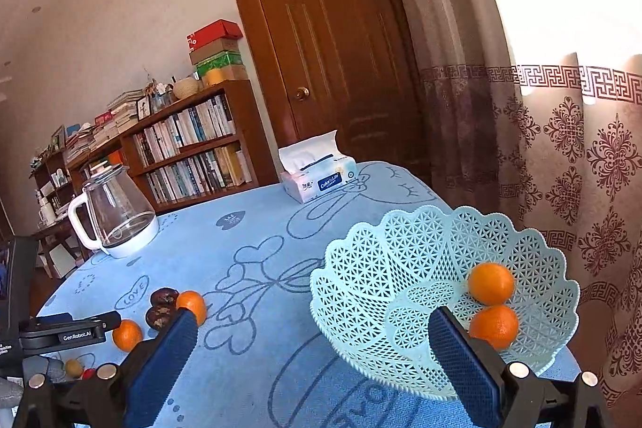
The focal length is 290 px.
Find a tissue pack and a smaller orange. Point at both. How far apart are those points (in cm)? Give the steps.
Tissue pack: at (314, 164), depth ≈ 54.1 cm
Smaller orange: at (189, 299), depth ≈ 29.2 cm
Difference in the image plane ≈ 24.6 cm
Depth difference = 54.1 - 29.2 = 24.9 cm
Total distance = √(difference in the image plane² + depth difference²) = √(24.6² + 24.9²) = 35.0 cm
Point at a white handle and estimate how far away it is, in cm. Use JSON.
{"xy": [95, 245], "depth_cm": 55.1}
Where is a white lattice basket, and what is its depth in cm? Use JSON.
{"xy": [379, 285], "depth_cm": 26.9}
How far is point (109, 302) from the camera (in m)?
0.385
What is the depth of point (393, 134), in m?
1.337
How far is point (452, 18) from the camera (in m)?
0.664
